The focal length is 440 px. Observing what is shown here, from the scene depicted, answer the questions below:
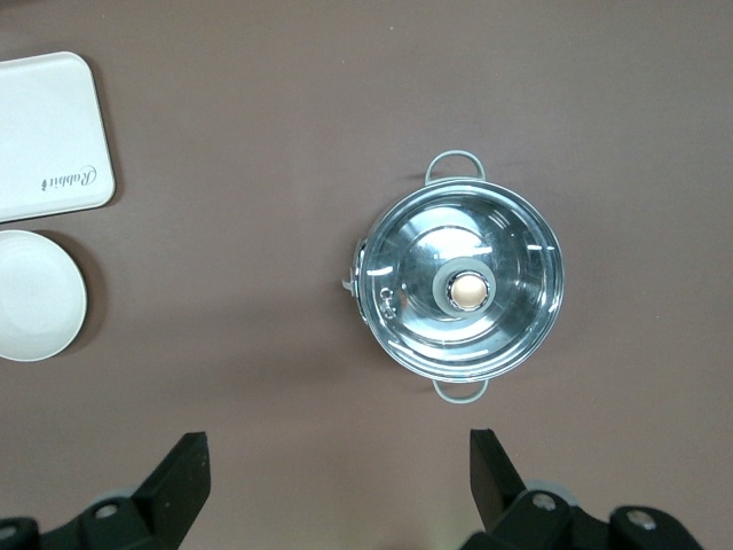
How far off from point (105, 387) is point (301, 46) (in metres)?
0.598

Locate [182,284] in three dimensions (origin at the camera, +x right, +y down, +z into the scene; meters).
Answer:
(-0.283, 0.012, 0.669)

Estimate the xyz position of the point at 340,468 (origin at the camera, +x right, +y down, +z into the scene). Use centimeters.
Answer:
(-4.5, 30.0, 69.3)

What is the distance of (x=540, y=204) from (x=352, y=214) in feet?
0.890

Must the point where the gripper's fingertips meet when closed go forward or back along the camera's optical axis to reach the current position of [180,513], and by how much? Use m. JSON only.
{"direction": "back", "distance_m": 0.038}

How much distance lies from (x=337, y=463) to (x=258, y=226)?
0.386 m

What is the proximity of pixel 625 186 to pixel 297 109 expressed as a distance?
0.483 m

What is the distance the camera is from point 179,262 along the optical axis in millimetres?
666

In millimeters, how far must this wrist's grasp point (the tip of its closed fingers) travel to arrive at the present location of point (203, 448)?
48

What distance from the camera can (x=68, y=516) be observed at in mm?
718

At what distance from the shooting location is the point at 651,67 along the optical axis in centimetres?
60.9

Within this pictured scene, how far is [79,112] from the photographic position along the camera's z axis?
64.2 cm

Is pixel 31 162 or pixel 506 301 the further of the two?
pixel 31 162

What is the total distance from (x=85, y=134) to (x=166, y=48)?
6.85 inches

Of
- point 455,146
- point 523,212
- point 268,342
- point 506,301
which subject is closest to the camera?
point 523,212

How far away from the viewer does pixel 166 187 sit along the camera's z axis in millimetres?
653

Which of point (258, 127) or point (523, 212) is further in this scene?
point (258, 127)

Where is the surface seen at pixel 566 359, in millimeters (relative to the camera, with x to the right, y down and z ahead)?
(295, 123, 661)

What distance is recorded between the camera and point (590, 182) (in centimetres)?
63.0

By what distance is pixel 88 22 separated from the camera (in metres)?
0.630

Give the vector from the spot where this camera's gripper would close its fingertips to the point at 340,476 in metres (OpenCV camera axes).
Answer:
(-0.034, 0.254, 0.531)

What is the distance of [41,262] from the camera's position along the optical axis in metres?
0.660

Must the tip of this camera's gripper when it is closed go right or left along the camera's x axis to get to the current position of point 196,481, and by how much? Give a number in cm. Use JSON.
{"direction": "left", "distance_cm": 4.4}

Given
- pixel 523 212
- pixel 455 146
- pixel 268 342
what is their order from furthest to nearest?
pixel 268 342 > pixel 455 146 > pixel 523 212

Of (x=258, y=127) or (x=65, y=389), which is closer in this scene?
(x=258, y=127)

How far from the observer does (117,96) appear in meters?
0.641

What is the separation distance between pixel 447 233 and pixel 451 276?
0.129m
